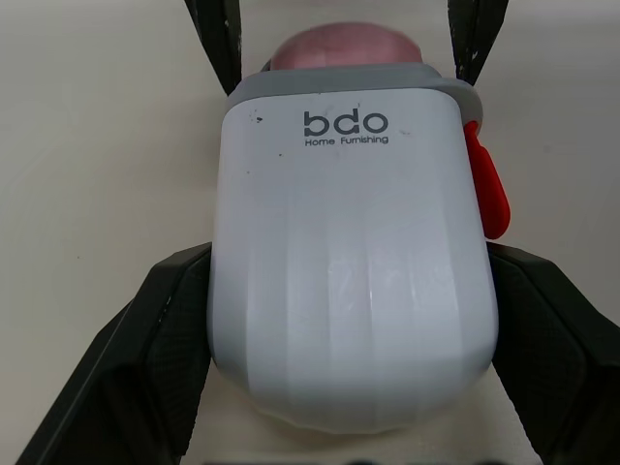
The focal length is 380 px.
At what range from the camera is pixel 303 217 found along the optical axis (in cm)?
7.9

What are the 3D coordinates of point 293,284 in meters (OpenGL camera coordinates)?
(-0.004, -0.010, -0.073)

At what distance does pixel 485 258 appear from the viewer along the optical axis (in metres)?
0.077

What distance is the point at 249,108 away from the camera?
0.095m

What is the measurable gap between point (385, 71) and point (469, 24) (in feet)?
0.125

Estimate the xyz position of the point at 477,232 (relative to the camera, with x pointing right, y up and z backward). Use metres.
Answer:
(0.034, 0.000, -0.079)

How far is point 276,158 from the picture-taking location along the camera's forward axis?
0.286ft

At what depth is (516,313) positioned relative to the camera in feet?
0.238

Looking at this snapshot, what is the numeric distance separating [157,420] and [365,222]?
5.2cm

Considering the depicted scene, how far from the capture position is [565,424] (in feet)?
0.203

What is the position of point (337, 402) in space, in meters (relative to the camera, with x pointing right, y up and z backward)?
(0.005, -0.031, -0.068)

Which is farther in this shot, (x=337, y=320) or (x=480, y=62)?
(x=480, y=62)

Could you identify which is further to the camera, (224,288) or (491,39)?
(491,39)

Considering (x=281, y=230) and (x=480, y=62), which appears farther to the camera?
(x=480, y=62)

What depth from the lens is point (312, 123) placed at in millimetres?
90

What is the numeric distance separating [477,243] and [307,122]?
0.047m

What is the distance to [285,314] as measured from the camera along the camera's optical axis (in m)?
0.071

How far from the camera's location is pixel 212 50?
116 millimetres

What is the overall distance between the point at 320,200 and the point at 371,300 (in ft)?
0.078
